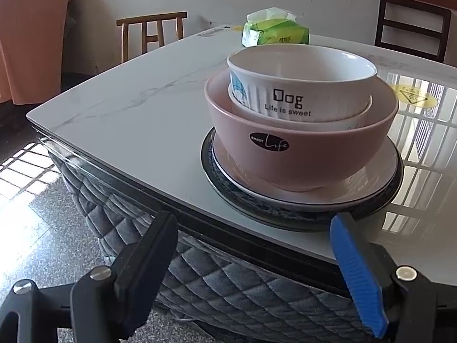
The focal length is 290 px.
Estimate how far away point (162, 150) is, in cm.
31.1
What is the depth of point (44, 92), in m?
1.662
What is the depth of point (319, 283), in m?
0.214
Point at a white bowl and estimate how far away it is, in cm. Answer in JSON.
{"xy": [300, 83], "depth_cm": 16.2}
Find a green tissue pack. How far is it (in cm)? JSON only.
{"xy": [272, 26], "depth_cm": 59.4}
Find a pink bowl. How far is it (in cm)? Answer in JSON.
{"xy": [293, 159], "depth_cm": 16.6}
